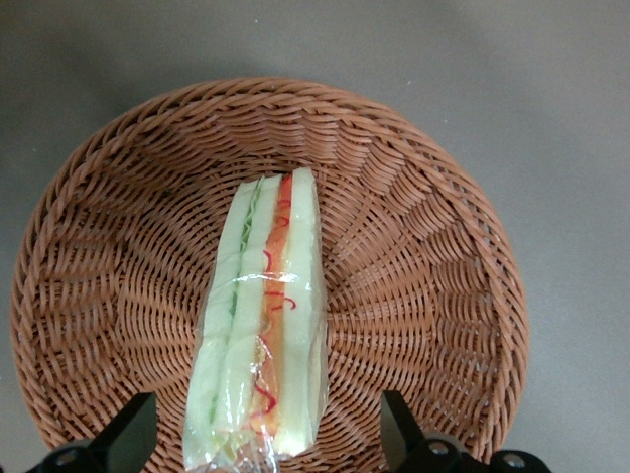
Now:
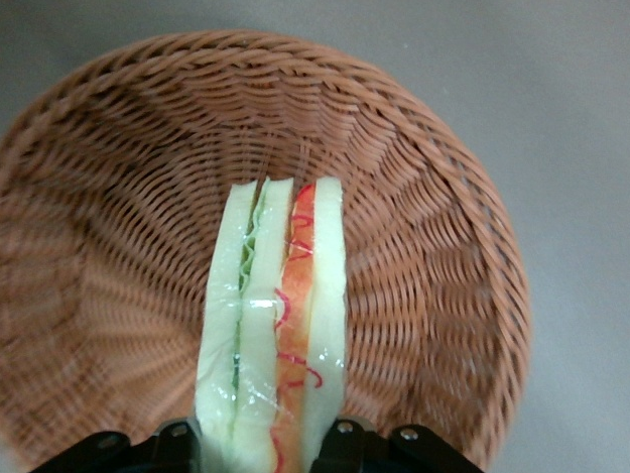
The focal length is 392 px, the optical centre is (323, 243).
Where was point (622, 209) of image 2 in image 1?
[606, 221]
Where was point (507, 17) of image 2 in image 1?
[498, 55]
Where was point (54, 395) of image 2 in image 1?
[99, 400]
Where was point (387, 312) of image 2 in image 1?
[398, 318]
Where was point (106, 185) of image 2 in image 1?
[143, 209]
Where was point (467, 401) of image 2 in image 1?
[473, 397]
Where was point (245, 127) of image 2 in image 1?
[268, 156]
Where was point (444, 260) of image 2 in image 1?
[448, 271]
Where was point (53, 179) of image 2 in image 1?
[101, 205]
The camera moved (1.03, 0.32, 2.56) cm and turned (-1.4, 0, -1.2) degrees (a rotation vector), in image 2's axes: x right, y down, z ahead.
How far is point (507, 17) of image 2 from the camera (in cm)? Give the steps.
Same point in image 1: (498, 55)
Lens distortion: small
Without the rotation = (498, 55) rotated by (1.4, 0, 1.2) degrees = (504, 47)
Shift in y = 47 − 17 = 30 px
Pixels from centre = 47 − 243 = -196 px
Depth = (focal length × move down − pixels from centre × move ahead) / shift = (392 × 0.32 − (-196) × 2.56) / 30 = (125.44 − (-501.76)) / 30 = 627.2 / 30 = 20.9 cm
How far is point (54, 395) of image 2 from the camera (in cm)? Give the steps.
Same point in image 1: (99, 400)
Lens distortion: small
Without the rotation = (99, 400) rotated by (1.4, 0, 1.2) degrees = (98, 384)
Shift in x = 98 − 54 = 44 px
Pixels from centre = 98 − 323 = -225 px
Depth = (focal length × move right − pixels from centre × move ahead) / shift = (392 × 1.03 − (-225) × 2.56) / 44 = (403.76 − (-576)) / 44 = 979.76 / 44 = 22.3 cm
